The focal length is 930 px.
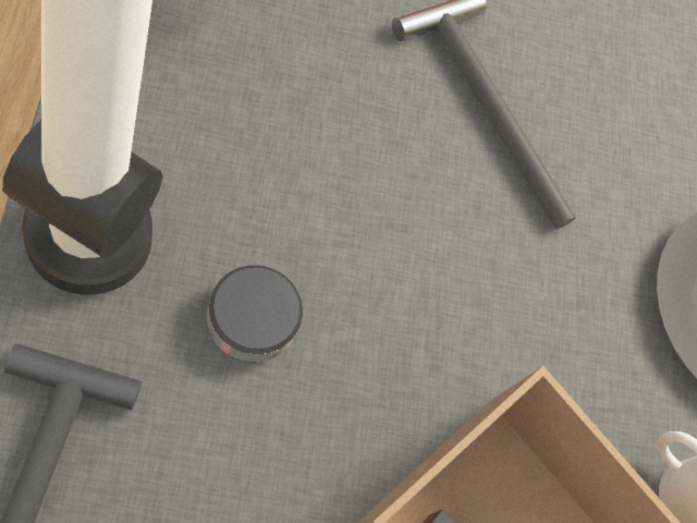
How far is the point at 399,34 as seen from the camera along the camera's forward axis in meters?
1.02

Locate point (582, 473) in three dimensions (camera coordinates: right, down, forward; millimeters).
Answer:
(211, 191, 836)

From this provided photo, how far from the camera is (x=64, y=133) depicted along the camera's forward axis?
65.5 cm

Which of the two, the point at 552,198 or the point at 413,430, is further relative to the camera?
the point at 552,198

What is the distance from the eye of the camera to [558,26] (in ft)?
3.58

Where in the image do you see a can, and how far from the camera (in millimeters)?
(254, 313), 844 millimeters

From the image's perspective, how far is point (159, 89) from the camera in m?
0.95

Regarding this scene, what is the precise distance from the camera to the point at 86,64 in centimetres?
58.7

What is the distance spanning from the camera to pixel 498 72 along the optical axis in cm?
104.7

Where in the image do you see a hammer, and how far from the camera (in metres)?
(486, 95), 1.004 metres

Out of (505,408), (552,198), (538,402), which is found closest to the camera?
(505,408)

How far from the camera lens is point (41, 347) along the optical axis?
828 mm

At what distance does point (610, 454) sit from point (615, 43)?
0.54m

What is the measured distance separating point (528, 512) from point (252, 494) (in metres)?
0.26

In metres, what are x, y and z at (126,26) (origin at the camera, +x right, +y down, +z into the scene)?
(-0.133, -0.141, 0.567)

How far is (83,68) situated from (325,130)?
40.6 cm

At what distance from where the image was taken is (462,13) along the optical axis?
3.410 ft

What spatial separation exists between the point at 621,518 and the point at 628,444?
4.15 inches
